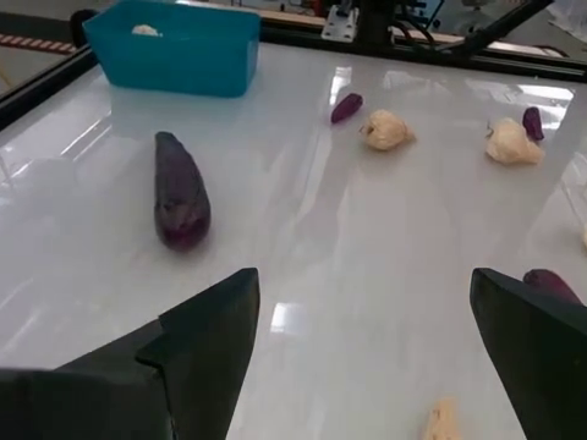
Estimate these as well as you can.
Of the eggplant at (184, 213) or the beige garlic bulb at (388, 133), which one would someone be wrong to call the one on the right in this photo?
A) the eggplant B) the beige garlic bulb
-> A
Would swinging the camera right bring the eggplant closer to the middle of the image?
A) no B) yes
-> A
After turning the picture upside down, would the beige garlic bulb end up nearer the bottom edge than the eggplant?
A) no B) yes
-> B
